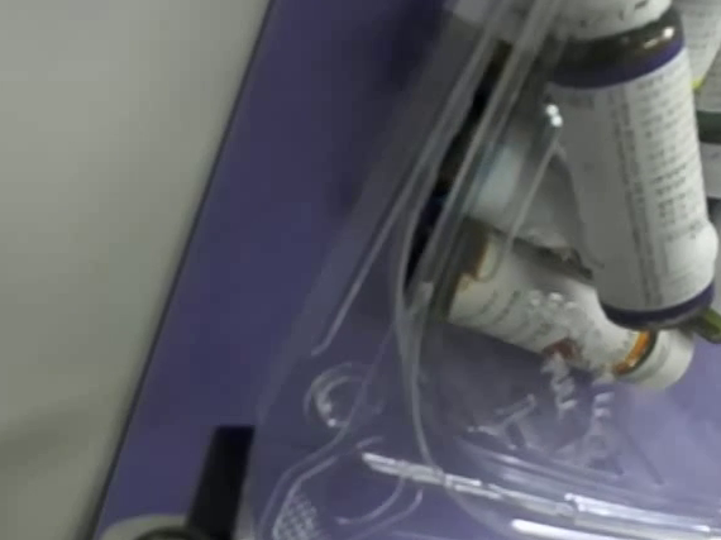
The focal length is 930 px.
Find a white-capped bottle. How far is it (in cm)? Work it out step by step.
Position in the image: (620, 77)
Edges: (562, 138), (694, 113)
Size in pixels = sqrt((694 - 562)^2 + (138 - 113)^2) = 134 px
Actual size: about 2.3 cm
Depth = focal length * actual size / size in pixels = 930 * 2.3 / 134 = 16.0 cm
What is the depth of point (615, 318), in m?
0.19
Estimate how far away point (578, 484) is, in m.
0.28
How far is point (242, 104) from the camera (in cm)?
19.0
